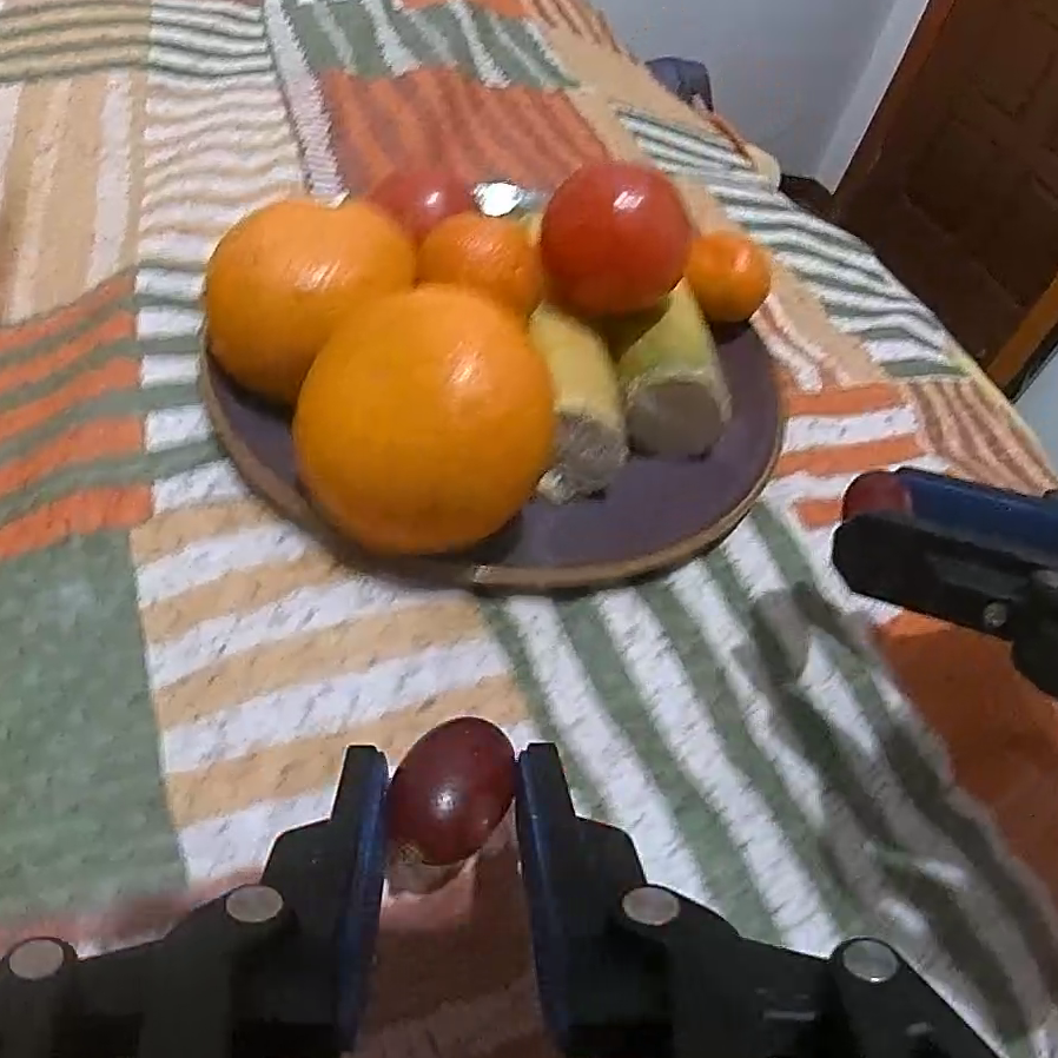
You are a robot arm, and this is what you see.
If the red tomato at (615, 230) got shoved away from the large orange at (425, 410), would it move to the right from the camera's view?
Yes.
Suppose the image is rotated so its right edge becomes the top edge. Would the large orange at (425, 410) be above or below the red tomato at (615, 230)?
Below.
